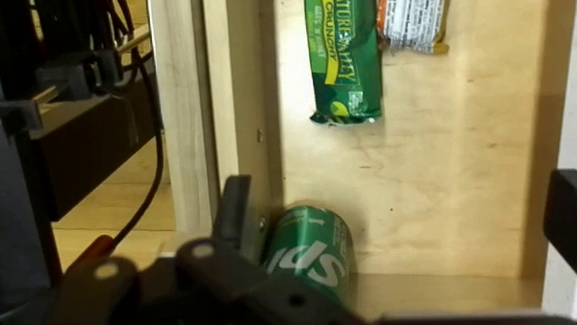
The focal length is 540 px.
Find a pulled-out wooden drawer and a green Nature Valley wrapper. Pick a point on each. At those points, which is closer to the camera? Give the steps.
Pulled-out wooden drawer: at (449, 168), depth ≈ 37.9 cm
Green Nature Valley wrapper: at (341, 27), depth ≈ 32.3 cm
Compare the depths: 32.3 < 37.9
Closer: green Nature Valley wrapper
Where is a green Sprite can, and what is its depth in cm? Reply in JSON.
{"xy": [311, 250], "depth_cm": 33.8}
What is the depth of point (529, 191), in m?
0.377
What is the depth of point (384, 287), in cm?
39.5
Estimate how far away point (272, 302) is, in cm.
8.9
